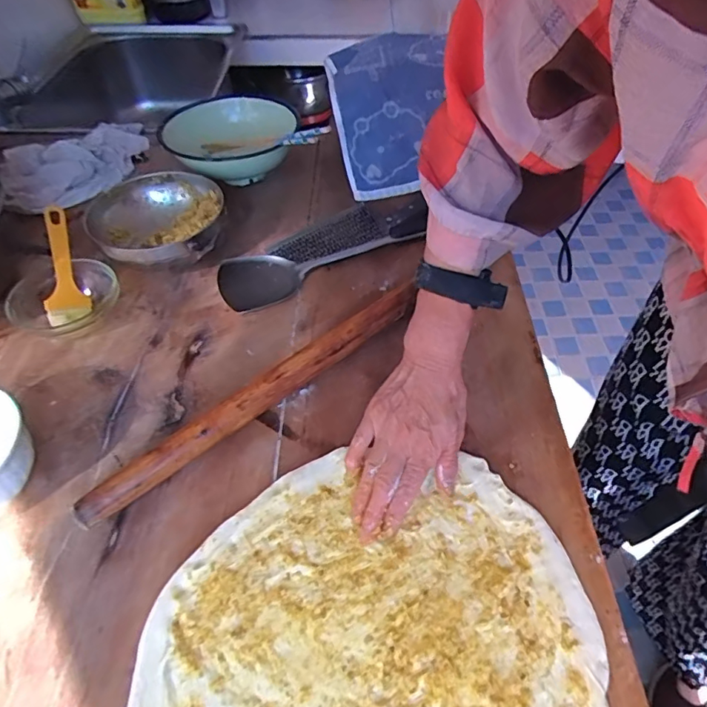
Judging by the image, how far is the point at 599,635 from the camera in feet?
1.166

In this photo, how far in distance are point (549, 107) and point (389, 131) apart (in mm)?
461

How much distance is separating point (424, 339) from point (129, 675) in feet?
1.054

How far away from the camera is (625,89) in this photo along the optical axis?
0.188 m

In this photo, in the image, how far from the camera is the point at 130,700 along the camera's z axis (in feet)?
1.201

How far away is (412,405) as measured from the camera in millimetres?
427

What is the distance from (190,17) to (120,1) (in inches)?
5.54

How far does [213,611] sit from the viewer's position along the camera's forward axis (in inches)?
15.42

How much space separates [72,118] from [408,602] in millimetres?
1174

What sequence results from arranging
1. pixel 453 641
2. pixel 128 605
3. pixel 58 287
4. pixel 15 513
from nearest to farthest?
pixel 453 641
pixel 128 605
pixel 15 513
pixel 58 287

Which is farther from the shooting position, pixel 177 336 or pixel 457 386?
pixel 177 336

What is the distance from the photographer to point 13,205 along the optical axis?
682 mm

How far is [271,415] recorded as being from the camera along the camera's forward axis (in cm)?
49.6

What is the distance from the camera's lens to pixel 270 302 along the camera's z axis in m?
0.587

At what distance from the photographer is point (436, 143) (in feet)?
1.206

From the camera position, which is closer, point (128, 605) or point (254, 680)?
point (254, 680)

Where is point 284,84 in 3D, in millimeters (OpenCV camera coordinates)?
(-194, -772, 1383)

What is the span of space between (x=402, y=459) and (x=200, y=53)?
1131mm

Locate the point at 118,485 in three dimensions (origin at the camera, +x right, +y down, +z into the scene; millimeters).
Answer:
(-187, 104, 432)

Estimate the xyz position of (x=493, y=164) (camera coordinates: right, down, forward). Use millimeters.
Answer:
(104, -140, 345)

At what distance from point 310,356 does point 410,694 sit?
283mm

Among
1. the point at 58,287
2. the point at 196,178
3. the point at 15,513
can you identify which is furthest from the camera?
the point at 196,178

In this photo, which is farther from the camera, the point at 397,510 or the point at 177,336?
the point at 177,336
